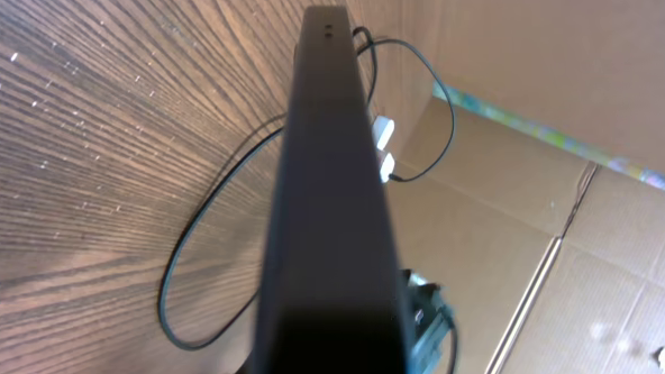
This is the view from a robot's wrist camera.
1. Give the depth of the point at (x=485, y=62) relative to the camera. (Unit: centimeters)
78 cm
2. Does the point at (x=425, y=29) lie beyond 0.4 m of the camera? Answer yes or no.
yes
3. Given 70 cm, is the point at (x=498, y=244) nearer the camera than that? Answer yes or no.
no
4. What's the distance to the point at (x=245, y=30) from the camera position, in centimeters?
24 cm
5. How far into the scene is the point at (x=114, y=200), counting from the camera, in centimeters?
20 cm
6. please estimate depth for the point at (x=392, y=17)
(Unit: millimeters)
460 mm
